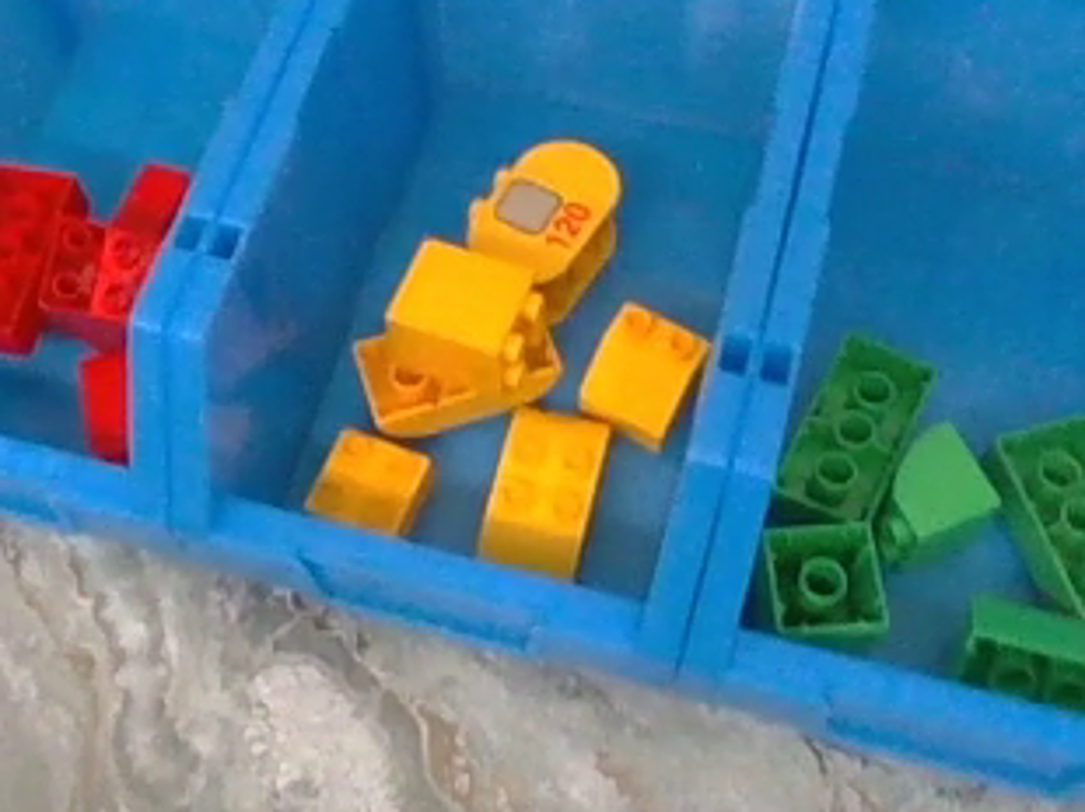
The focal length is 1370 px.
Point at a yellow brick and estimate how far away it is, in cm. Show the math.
Position in the image: (645, 362)
Endpoints: (615, 424), (668, 318)
Size in pixels = √((668 - 615)² + (424 - 318)²) = 119 px
Physical size ≈ 3.9 cm
Distance = focal length · physical size / size in pixels = 1370 · 3.9 / 119 = 44.9 cm
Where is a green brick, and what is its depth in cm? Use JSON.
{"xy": [1037, 652], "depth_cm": 39.6}
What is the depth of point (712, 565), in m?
0.355
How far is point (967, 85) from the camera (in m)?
0.452
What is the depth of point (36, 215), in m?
0.475
